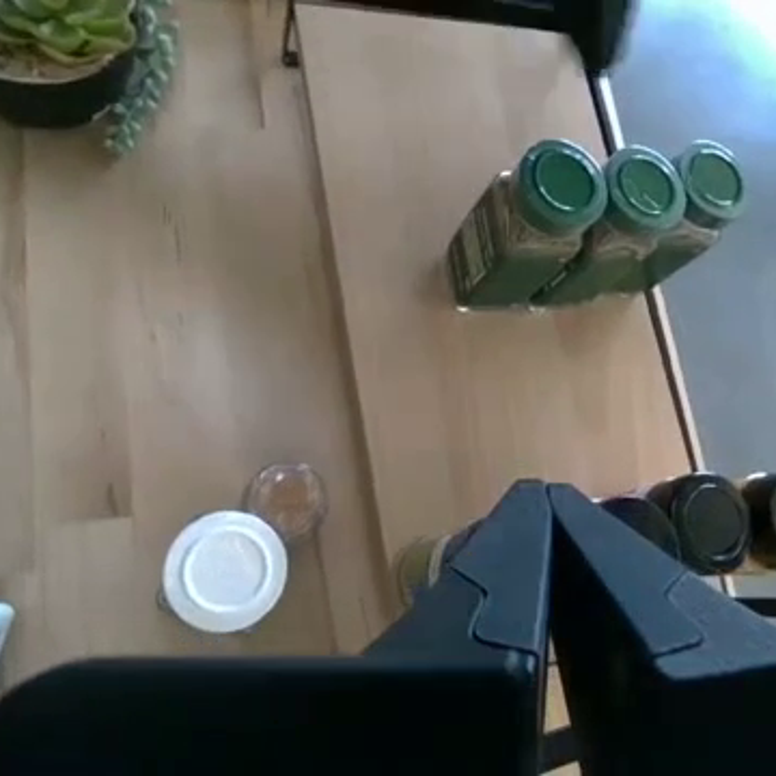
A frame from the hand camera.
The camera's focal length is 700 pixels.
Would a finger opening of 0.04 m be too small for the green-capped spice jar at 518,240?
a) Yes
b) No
a
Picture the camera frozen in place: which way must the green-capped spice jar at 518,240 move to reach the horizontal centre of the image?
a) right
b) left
b
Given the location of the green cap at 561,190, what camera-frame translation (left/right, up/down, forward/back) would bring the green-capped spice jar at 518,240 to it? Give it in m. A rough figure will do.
0.02 m right, 0.02 m up and 0.01 m back
